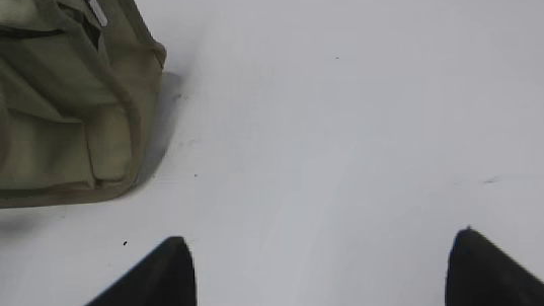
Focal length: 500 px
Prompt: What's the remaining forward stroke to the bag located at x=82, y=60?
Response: 22.8 cm

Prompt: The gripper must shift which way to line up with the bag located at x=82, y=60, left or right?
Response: left

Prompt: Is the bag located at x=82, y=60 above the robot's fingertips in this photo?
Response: yes

